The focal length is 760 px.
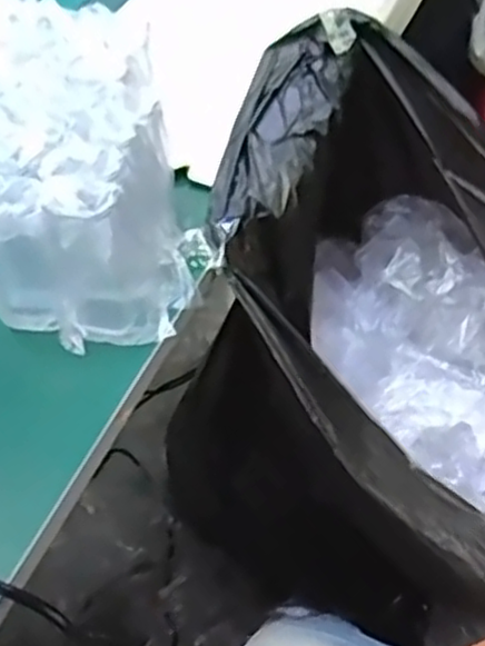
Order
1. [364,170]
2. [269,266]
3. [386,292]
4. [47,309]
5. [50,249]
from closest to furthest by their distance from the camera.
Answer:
1. [50,249]
2. [47,309]
3. [269,266]
4. [386,292]
5. [364,170]

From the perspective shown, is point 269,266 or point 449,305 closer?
point 269,266

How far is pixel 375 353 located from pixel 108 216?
0.389 meters

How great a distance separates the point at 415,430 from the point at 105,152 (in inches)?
14.87

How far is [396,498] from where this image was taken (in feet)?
1.948

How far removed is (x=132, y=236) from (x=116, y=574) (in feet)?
2.309

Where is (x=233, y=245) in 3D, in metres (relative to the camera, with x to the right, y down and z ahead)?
(-0.006, -0.057, 0.596)

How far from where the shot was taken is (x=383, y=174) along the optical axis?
94.2cm

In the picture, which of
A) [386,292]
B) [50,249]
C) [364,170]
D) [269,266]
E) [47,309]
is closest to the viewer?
[50,249]

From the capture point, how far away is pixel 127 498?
1113 millimetres

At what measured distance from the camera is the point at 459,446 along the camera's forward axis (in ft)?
2.363

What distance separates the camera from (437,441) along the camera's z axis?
715 millimetres

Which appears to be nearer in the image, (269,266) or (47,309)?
(47,309)

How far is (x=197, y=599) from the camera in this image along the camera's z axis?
0.984 metres

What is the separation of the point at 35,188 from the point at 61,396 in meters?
0.353

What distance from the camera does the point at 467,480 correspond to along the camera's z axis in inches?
27.96

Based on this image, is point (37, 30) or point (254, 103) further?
point (254, 103)

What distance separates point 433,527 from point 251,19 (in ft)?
1.943

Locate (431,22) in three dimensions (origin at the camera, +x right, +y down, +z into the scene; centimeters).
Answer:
(30.0, -46.7, 124.2)

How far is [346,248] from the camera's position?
3.120ft

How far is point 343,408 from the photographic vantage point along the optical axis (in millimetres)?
604

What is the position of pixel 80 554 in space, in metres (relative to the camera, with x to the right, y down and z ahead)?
(-0.224, 0.324, 1.062)

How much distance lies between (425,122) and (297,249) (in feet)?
0.744
